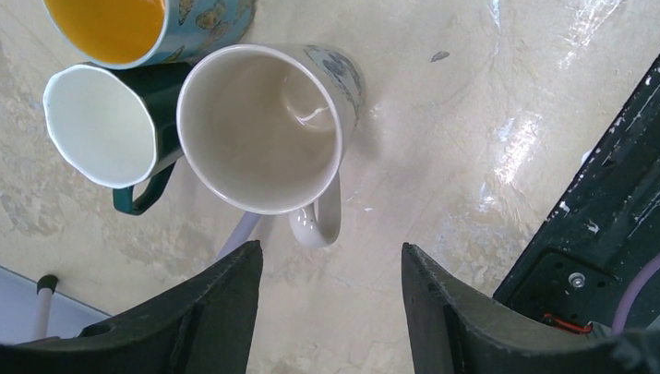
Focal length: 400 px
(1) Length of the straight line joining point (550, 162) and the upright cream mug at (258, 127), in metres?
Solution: Around 0.231 metres.
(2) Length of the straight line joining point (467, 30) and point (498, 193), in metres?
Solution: Around 0.136 metres.
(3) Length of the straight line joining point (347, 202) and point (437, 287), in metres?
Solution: Around 0.275 metres.
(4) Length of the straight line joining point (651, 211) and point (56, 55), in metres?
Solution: Around 0.538 metres.
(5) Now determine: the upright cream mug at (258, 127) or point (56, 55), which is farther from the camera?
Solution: Farther: point (56, 55)
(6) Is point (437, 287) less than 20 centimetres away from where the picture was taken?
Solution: yes
